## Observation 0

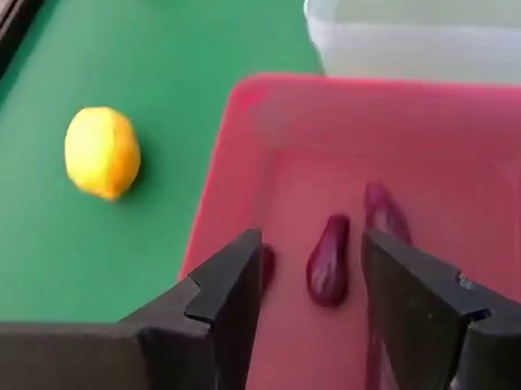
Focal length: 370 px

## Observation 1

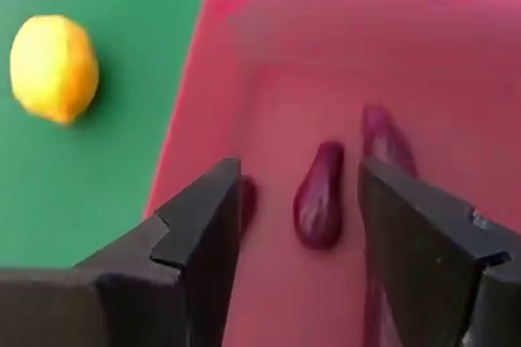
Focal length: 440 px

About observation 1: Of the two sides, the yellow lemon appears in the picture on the left.
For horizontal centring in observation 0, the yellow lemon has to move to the right.
